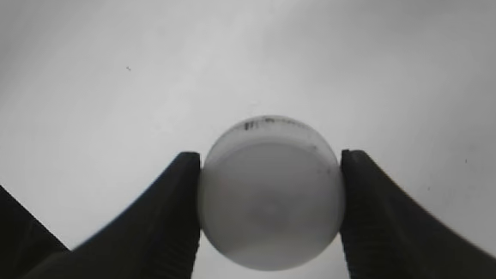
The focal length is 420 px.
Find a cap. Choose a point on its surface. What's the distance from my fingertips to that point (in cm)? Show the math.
Where the fingertips would meet: pixel (272, 182), depth ≈ 12.1 cm
Cap: pixel (270, 193), depth ≈ 11.8 cm
Ahead = object depth - fingertip depth = 11.8 - 12.1 = -0.3 cm
Right of the fingertips ≈ 0.0 cm
Down from the fingertips ≈ 0.2 cm
Distance = √(ahead² + right² + down²) = √((-0.3)² + 0.0² + 0.2²) = 0.4 cm
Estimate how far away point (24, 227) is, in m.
0.31
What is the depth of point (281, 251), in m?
0.12
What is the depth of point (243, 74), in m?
0.26
